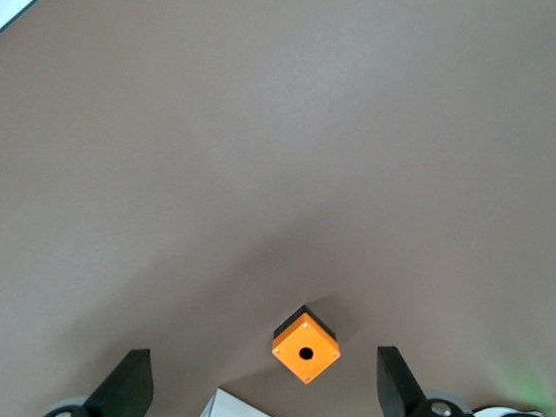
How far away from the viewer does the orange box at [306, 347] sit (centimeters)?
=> Around 58.1 centimeters.
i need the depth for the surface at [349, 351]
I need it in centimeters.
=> Roughly 63.6 centimeters from the viewpoint.
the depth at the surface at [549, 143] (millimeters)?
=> Roughly 564 millimeters.
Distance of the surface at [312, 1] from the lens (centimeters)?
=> Maybe 54.5 centimeters.
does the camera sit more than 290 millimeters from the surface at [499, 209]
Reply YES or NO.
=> YES.
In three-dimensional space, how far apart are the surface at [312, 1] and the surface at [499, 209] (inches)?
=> Roughly 16.6 inches in a straight line.
